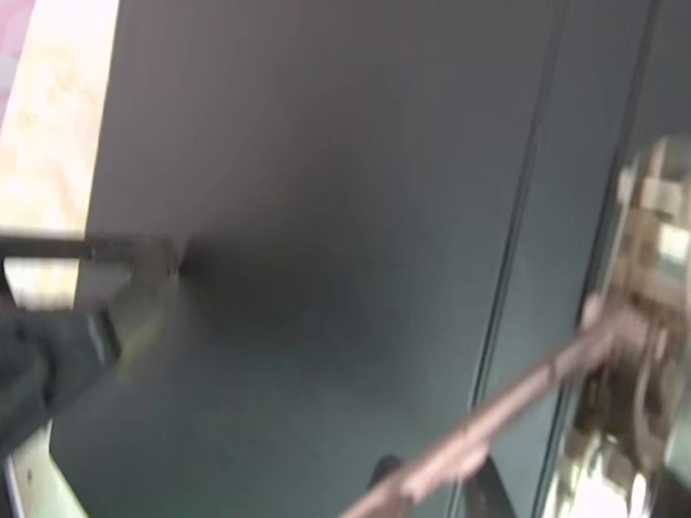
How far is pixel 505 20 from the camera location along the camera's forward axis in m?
0.12

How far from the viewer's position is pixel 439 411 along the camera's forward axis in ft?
0.46

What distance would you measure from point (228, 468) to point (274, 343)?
48 millimetres

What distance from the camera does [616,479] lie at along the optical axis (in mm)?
108

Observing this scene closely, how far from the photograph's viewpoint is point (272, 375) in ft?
0.62

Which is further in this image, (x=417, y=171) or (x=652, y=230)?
(x=417, y=171)

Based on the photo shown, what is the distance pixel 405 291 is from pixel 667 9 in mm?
86

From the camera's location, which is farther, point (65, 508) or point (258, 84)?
point (65, 508)

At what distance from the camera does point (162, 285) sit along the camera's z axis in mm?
234

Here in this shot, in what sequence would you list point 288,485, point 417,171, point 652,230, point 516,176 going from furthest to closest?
point 288,485, point 417,171, point 516,176, point 652,230

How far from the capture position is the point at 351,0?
0.16m

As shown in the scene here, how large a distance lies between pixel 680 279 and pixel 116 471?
24.7cm

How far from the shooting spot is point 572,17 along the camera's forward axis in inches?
4.28

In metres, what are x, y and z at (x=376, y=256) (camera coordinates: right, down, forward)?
(0.009, -0.001, 0.154)

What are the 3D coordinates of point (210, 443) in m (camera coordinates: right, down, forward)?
(-0.044, 0.058, 0.217)

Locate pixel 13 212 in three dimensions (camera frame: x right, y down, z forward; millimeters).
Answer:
(-204, -31, 390)

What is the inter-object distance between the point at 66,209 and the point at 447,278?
256 millimetres

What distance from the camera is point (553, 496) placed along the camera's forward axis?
0.391 ft

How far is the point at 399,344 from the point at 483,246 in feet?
0.12

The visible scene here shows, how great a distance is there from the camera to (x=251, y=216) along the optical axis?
197 millimetres

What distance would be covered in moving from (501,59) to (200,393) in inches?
6.21

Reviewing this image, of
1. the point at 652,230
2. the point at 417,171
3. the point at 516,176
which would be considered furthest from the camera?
the point at 417,171

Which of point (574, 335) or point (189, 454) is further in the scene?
point (189, 454)
